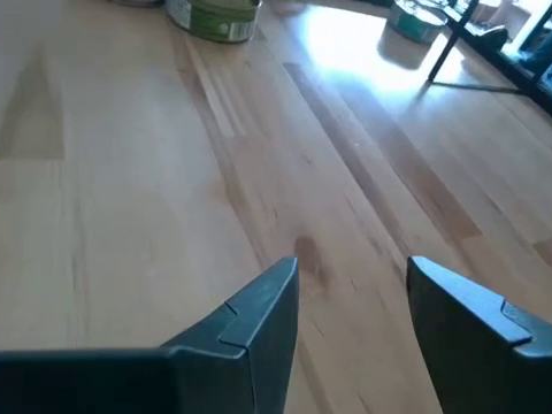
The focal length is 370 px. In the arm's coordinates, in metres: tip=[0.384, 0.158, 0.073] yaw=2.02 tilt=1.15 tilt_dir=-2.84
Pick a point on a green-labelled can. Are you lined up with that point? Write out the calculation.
Green-labelled can: pixel (217, 21)
Where the gripper would land, going straight down: (290, 375)
Gap right in the image ≈ -0.092 m
Gap up in the image ≈ 0.291 m
Image right, in the arm's axes = (cos(yaw), sin(yaw)) = (cos(2.02), sin(2.02)) = (-0.434, 0.901)
Image up, in the arm's axes = (-sin(yaw), cos(yaw)) = (-0.901, -0.434)
Move = gap right · image right + gap up · image up = -0.092 · (-0.434, 0.901) + 0.291 · (-0.901, -0.434) = (-0.222, -0.209) m
New position = tip + move = (0.384, 0.158) + (-0.222, -0.209) = (0.162, -0.051) m
Distance to move = √((-0.222)² + (-0.209)²) = 0.305 m
Lined up (within 0.02 m)? 0.305 ≥ 0.02, so no
